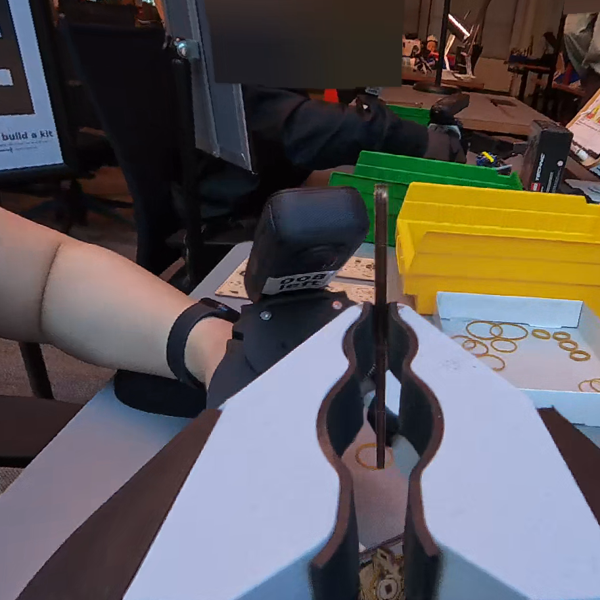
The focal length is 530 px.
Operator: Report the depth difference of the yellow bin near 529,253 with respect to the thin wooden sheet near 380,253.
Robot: I'd say 39.4 cm.
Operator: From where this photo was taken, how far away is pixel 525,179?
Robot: 125.2 cm or so.
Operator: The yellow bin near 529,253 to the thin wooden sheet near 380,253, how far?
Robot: It comes to 45.4 cm.
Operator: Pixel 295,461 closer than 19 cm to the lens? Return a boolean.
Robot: true
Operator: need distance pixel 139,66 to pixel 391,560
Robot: Around 129.9 cm, point to point.
